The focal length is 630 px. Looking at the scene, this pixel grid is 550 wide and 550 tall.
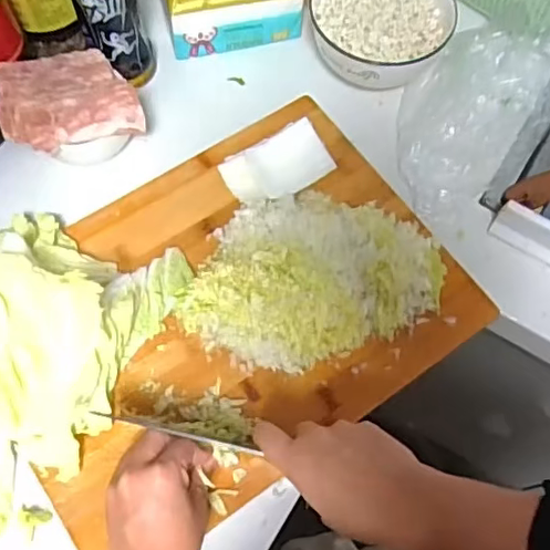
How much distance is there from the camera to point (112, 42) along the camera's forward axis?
62.9 cm

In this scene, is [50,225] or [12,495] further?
[50,225]

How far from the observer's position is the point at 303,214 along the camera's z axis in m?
0.57

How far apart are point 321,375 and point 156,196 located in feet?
0.78

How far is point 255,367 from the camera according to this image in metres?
0.55

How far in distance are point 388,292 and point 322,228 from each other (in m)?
0.08

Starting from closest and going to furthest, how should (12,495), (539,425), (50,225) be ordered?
1. (12,495)
2. (50,225)
3. (539,425)

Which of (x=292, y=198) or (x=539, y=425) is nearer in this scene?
(x=292, y=198)

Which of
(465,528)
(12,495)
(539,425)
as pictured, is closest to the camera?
(465,528)

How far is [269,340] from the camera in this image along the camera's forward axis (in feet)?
1.77

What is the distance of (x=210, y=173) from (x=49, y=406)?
26.3 cm

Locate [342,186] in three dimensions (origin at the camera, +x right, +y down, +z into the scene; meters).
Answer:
(0.067, -0.088, 0.629)

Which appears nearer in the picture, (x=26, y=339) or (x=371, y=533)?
(x=371, y=533)

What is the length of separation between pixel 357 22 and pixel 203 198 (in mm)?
239

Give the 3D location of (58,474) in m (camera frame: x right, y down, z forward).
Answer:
(-0.178, 0.163, 0.518)

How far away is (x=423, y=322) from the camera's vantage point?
0.57m

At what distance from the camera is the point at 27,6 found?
2.115ft

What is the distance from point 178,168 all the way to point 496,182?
1.075ft

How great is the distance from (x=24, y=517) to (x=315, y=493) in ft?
0.81

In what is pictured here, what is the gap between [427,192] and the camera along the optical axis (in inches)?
25.22

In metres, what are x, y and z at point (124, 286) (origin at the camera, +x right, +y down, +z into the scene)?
(-0.131, 0.010, 0.556)

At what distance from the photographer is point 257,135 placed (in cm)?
66.5

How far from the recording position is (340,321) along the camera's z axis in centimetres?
54.7
